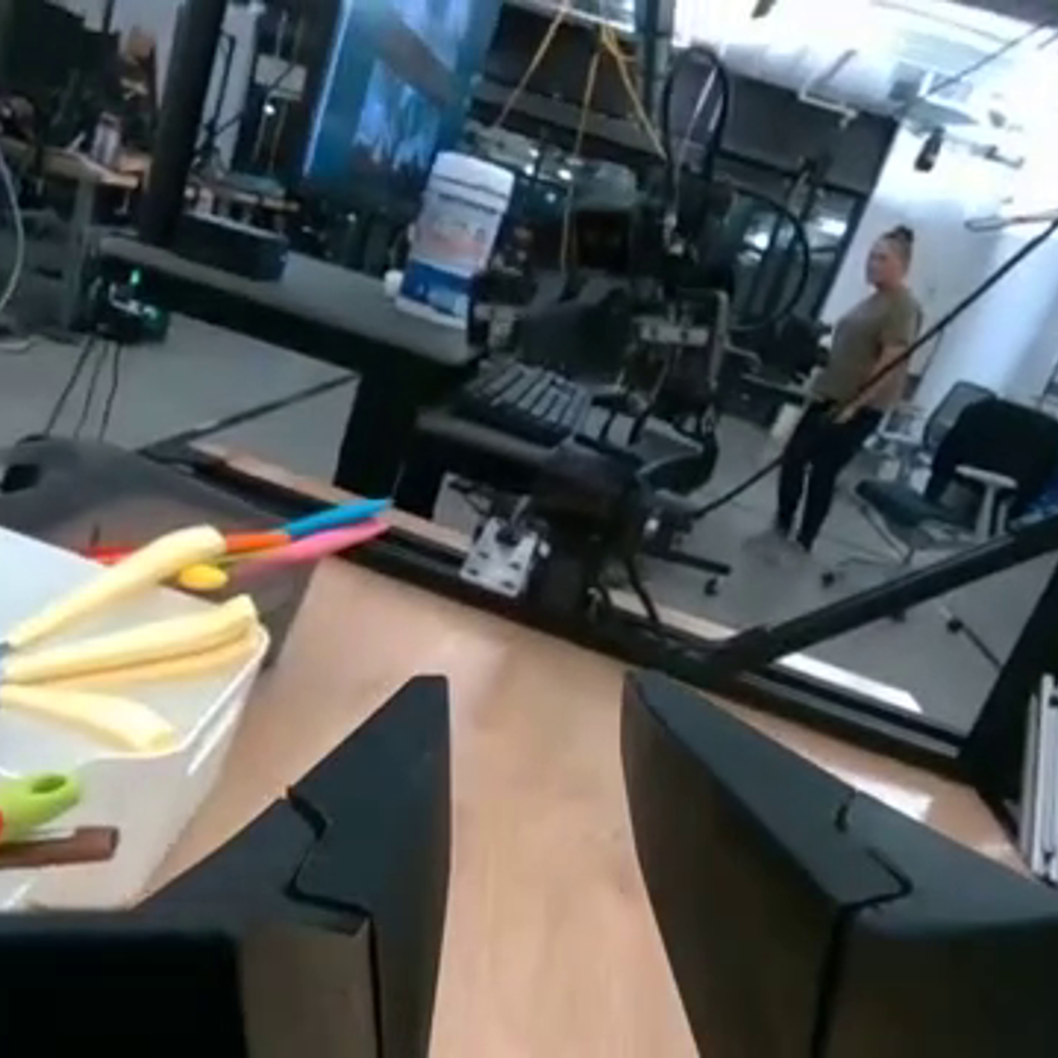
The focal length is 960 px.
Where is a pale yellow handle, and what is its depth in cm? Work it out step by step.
Pixel: (180, 548)
Endpoints: (9, 632), (218, 532)
Span in the image = √((218 - 9)² + (632 - 532)²) = 232 px
True span ≈ 10.4 cm
Depth = focal length × true span / span in the image = 960 × 10.4 / 232 = 43.0 cm
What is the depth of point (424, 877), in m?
0.08
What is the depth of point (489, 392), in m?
1.15
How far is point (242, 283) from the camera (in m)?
1.14
